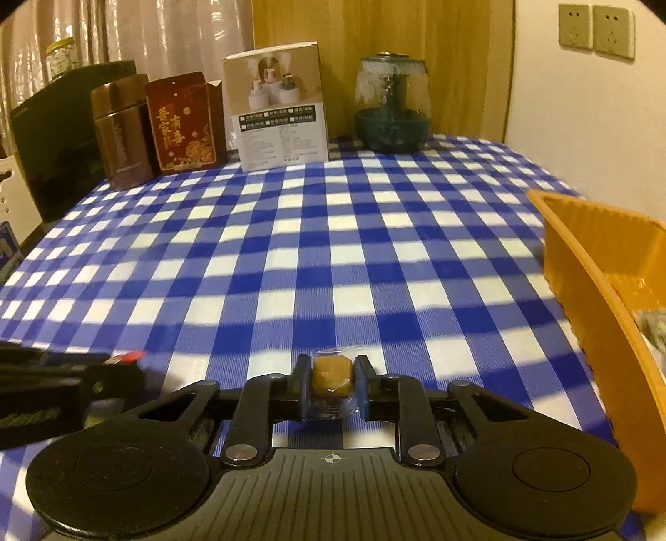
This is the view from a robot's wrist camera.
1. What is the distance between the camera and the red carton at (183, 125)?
40.5 centimeters
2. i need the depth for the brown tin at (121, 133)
38.2 centimeters
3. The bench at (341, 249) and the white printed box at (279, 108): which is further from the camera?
the white printed box
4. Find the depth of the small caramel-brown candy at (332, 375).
12.2 centimeters
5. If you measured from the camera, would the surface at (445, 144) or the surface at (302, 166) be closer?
the surface at (302, 166)
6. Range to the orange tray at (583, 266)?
13.6 centimeters
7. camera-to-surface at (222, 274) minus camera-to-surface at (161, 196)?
-14.4 centimeters
